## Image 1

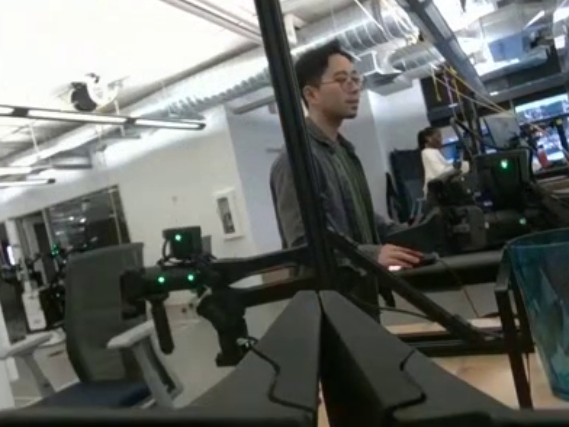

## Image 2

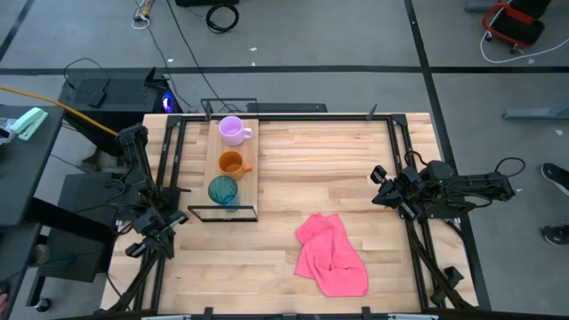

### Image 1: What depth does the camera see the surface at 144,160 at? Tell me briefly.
Somewhere near 17.9 feet.

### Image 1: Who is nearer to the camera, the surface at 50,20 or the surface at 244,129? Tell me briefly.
The closer one is the surface at 50,20.

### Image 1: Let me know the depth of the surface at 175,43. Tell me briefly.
15.0 feet from the camera.

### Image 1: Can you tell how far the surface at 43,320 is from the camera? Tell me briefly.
Around 16.4 feet.

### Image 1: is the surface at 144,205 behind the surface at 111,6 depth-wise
Yes

